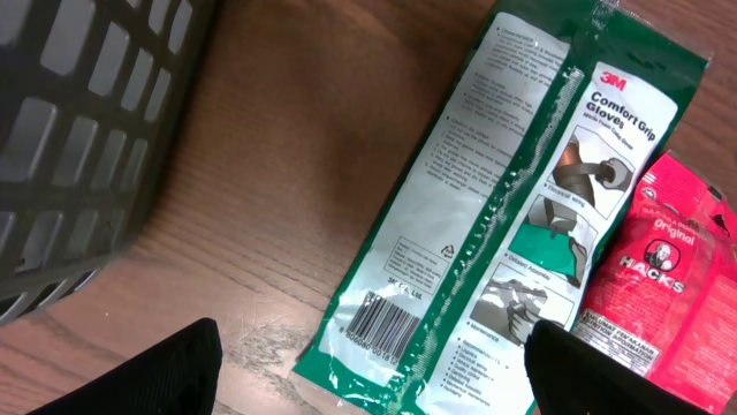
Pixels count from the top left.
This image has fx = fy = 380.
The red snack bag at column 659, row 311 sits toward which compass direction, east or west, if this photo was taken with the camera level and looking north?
east
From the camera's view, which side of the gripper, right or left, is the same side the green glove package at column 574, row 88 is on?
right
